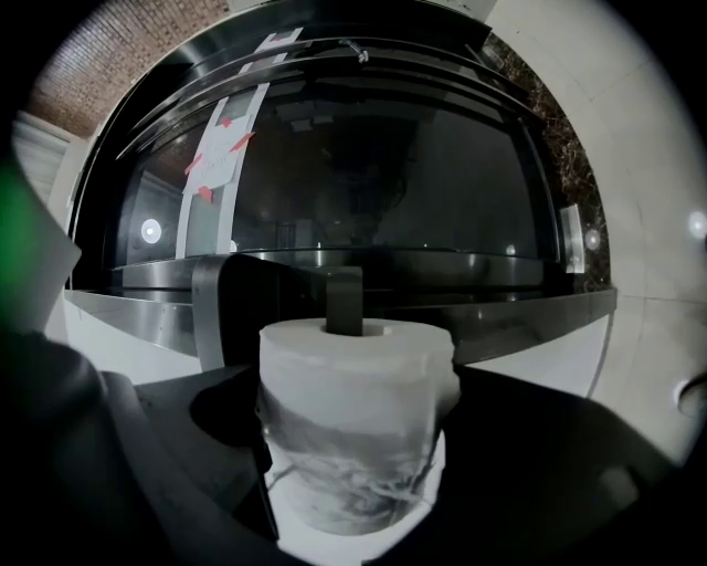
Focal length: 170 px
toilet paper roll pixel: (356, 387)
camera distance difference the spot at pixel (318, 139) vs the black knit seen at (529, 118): Not in frame.
